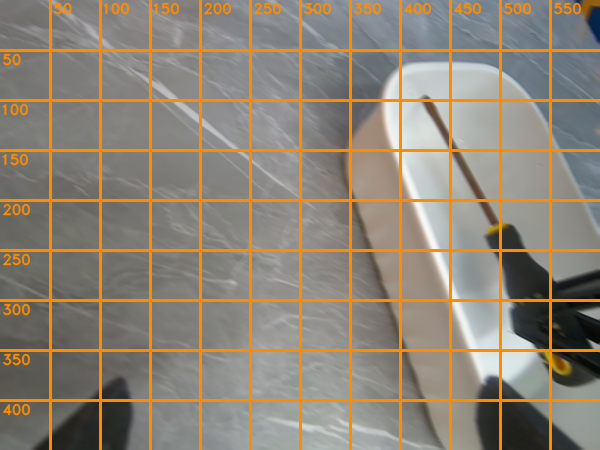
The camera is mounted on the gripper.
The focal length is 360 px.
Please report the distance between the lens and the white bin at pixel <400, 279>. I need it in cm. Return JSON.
{"result_cm": 21.5}
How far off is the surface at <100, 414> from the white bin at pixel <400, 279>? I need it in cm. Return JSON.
{"result_cm": 16.8}
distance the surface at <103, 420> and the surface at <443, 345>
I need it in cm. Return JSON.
{"result_cm": 16.1}
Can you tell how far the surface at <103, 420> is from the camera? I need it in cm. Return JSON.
{"result_cm": 8.4}
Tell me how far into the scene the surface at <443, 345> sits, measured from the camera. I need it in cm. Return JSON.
{"result_cm": 19.1}
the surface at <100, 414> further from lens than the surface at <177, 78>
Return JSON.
{"result": false}
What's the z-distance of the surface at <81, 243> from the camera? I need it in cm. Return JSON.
{"result_cm": 17.9}
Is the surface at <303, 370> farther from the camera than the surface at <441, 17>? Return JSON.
{"result": false}
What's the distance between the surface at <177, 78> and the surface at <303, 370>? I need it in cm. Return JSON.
{"result_cm": 18.1}
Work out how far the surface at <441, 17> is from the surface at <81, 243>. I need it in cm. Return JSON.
{"result_cm": 39.4}
